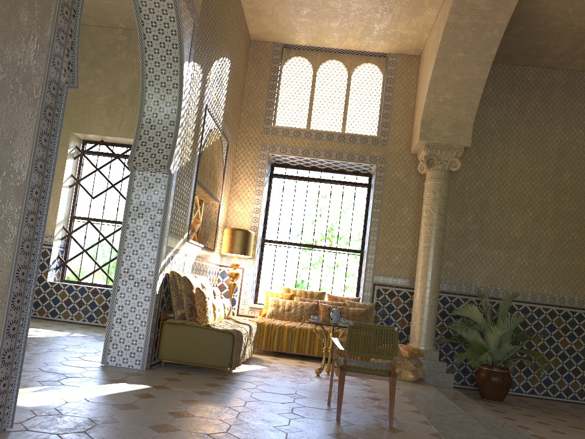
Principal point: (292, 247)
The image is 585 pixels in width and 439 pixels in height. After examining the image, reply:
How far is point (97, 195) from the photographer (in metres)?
13.7

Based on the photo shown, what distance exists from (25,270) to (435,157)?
9.73 metres

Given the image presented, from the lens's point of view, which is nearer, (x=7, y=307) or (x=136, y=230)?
(x=7, y=307)

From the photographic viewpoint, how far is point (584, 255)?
41.2 feet

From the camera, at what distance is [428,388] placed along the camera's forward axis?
9435 millimetres

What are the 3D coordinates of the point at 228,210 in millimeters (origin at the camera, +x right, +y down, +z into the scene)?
(-1647, -960, 13081)

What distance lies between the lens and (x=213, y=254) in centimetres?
1198

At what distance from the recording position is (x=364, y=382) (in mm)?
9258

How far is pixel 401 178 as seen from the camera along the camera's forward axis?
12.9 metres

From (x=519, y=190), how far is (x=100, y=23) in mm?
11839

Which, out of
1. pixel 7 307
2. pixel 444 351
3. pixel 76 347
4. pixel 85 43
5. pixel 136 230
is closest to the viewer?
pixel 7 307

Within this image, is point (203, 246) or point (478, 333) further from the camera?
point (478, 333)

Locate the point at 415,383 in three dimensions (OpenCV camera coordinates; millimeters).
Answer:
(2421, 2663, 9947)

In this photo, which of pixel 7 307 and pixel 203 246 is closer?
pixel 7 307

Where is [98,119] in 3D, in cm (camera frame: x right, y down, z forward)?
(-517, -343, 1349)

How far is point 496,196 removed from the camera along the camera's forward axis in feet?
42.0

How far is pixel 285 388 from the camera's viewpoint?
7735mm

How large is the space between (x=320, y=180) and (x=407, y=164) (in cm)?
241

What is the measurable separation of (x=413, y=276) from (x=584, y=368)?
464cm

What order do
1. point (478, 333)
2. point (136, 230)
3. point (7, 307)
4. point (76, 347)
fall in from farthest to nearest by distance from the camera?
point (478, 333) > point (76, 347) > point (136, 230) > point (7, 307)

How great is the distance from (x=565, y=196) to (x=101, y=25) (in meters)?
12.9

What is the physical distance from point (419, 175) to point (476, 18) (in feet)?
13.0

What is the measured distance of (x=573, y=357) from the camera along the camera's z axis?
1234cm
